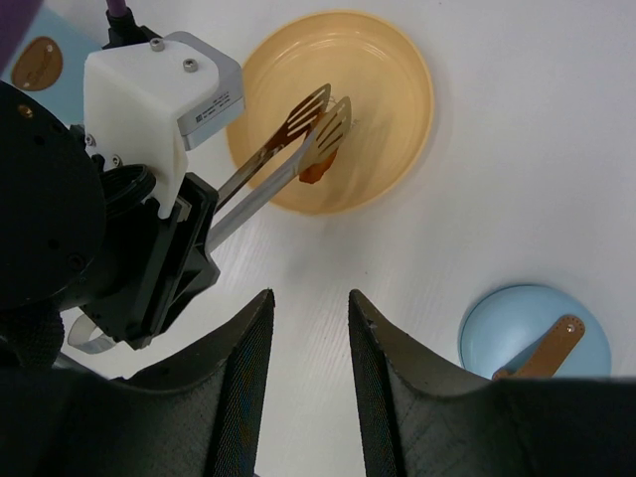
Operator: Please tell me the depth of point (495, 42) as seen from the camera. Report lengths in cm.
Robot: Depth: 35 centimeters.
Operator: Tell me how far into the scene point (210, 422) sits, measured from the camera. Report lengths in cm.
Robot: Estimated at 6 centimeters.
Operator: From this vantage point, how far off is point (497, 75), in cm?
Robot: It's 35 centimeters away.
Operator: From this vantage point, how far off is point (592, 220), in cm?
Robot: The depth is 32 centimeters.
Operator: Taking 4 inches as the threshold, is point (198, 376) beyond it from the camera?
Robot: no
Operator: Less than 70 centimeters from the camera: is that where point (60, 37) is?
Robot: yes
